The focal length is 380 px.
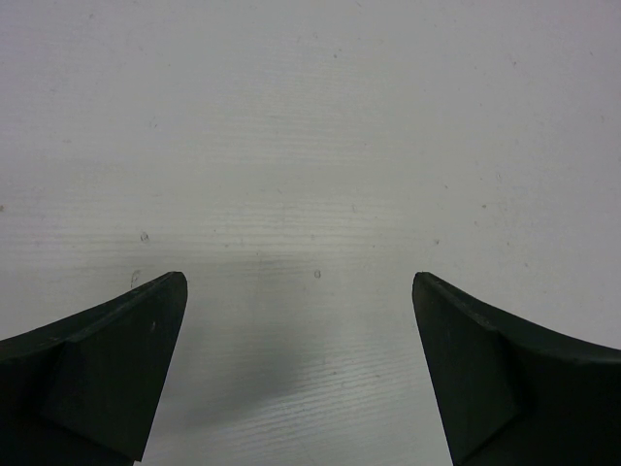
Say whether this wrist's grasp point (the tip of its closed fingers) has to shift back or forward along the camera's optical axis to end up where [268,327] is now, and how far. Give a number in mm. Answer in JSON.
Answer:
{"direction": "forward", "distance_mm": 40}

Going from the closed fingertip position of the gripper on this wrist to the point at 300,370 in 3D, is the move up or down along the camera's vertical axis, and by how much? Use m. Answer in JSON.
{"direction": "down", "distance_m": 0.042}

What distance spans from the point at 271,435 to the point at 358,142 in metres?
0.17

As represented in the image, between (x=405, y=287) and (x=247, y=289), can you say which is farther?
(x=405, y=287)

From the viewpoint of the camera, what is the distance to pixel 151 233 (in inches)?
7.19

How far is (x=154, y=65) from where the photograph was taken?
0.677 feet

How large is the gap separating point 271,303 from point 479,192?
0.15 meters

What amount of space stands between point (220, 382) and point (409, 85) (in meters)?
0.22

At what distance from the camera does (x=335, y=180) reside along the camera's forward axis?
21.9cm

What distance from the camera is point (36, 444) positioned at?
0.236 ft

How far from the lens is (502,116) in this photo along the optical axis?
27.4 cm

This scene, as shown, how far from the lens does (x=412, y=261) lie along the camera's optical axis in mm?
220

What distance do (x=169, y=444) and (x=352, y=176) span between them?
0.537 ft

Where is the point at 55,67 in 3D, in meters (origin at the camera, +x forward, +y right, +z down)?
(0.191, -0.134, -0.086)

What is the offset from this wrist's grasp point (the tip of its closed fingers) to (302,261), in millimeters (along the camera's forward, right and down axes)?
(53, 0, -11)

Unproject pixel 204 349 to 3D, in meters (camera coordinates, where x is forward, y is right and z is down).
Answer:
(0.177, -0.053, 0.053)

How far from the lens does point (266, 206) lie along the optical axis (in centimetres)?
20.3

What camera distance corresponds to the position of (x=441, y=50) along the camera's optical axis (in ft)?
0.90

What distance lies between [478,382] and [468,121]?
216 mm

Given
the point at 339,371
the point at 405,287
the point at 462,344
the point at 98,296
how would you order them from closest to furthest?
the point at 462,344 < the point at 98,296 < the point at 339,371 < the point at 405,287

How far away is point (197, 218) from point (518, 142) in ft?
0.75

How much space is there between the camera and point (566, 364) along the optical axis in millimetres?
60

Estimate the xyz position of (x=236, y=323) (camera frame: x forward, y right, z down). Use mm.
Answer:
(184, -39, 43)

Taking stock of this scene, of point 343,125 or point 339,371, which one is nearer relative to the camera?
point 339,371

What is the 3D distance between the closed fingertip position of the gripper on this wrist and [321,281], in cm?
5.5

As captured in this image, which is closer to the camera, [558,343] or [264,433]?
[558,343]

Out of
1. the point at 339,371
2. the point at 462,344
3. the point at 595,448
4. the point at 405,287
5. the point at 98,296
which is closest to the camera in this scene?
the point at 595,448
